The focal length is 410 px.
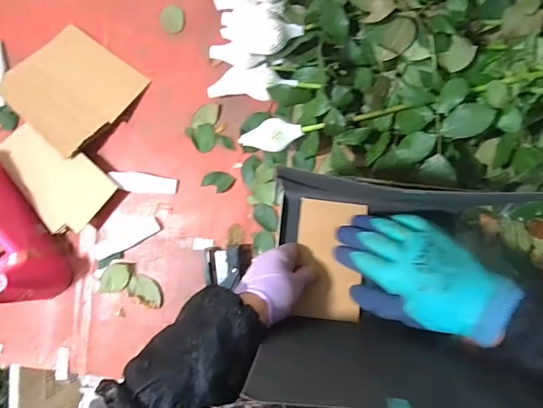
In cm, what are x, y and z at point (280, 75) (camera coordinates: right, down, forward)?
(1.1, -15.2, 48.1)

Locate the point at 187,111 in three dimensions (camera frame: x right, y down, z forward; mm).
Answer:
(-110, -121, 535)

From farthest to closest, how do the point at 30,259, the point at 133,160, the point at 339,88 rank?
the point at 133,160 > the point at 30,259 > the point at 339,88

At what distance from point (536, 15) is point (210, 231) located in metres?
0.441

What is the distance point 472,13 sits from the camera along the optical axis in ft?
1.460

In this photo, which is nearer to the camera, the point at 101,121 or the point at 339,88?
the point at 339,88

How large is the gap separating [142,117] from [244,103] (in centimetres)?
13.8

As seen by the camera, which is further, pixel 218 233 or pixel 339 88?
pixel 218 233

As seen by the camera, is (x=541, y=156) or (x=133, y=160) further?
(x=133, y=160)

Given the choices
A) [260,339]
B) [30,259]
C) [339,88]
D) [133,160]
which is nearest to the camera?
[260,339]

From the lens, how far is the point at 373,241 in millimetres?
419

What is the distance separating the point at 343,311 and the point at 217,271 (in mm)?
159

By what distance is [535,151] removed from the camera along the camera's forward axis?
1.494ft

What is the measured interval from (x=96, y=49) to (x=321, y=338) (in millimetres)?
466

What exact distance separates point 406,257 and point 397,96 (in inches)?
6.82

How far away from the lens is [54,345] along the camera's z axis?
1.764 ft

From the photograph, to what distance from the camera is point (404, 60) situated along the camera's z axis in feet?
1.459

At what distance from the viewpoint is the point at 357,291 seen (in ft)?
1.431

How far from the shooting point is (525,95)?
1.407 feet

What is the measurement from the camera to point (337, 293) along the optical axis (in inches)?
18.73

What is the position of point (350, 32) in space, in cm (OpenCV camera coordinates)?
(8.6, -18.7, 44.4)

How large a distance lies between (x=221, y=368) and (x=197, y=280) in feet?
0.622

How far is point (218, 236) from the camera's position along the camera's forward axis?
0.527 metres
